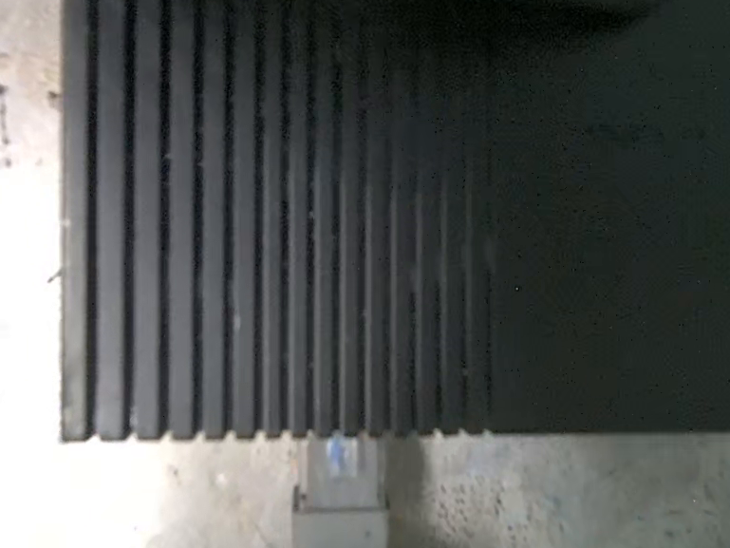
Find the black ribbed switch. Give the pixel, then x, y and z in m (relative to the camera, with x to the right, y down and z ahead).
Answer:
(634, 220), at (0.034, -0.007, 0.082)

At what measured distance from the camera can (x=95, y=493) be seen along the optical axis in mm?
101

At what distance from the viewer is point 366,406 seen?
0.249 ft

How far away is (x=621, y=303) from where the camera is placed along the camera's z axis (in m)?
0.082

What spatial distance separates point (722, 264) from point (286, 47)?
60 mm

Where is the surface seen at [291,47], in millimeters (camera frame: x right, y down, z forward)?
(-9, -25, 74)

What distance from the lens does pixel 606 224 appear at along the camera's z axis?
0.081m

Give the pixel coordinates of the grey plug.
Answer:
(340, 507)

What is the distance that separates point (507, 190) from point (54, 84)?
0.071 metres

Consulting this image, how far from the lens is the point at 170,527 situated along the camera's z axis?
0.102 m

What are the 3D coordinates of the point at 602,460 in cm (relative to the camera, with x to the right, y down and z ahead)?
(3.8, 2.8, 10.7)

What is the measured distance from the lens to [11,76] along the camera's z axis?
0.097 metres

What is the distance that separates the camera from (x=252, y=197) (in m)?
0.074

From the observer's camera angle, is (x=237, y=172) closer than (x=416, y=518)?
Yes

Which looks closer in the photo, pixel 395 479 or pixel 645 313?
pixel 645 313

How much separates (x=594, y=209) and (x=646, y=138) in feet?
0.036

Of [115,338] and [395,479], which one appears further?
[395,479]

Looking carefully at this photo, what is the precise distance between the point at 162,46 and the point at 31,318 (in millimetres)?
50

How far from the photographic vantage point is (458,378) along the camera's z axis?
0.078m
